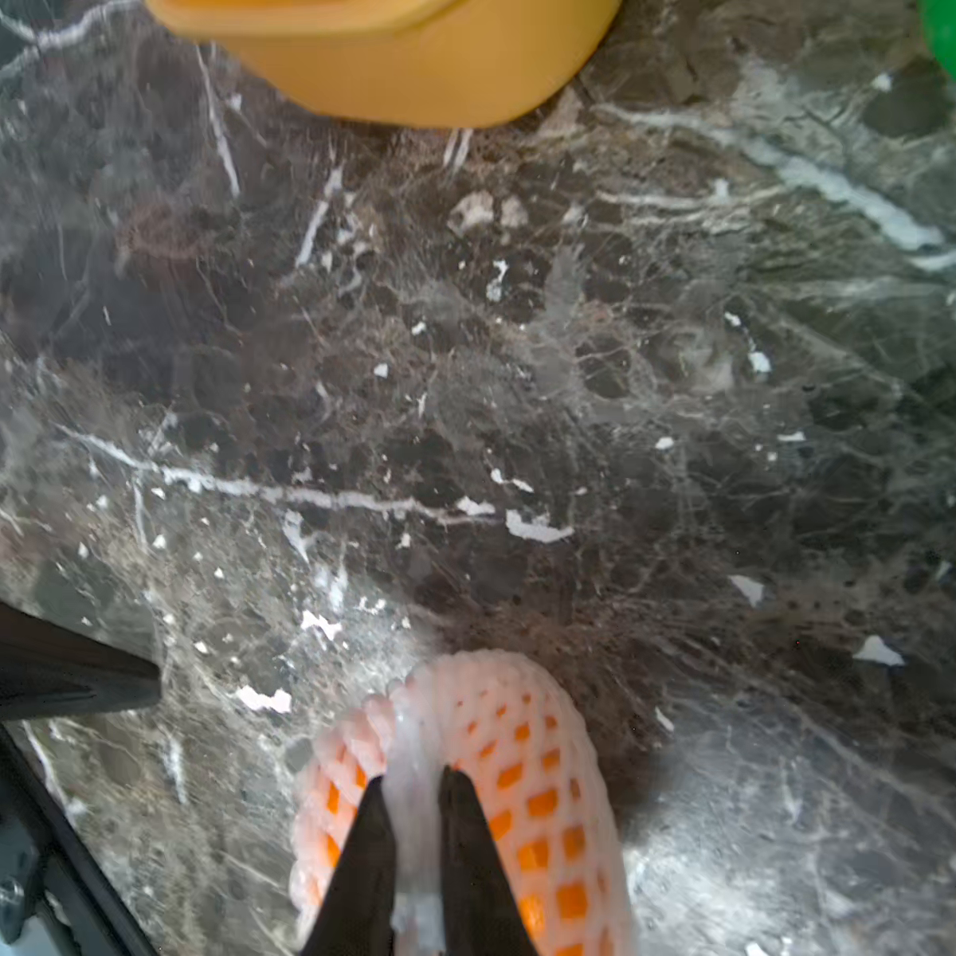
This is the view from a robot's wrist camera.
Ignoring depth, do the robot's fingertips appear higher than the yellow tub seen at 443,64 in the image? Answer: no
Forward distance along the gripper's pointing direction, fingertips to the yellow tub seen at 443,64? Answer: 11.3 centimeters
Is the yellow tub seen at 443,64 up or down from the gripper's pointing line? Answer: up
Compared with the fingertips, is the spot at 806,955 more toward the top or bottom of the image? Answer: bottom
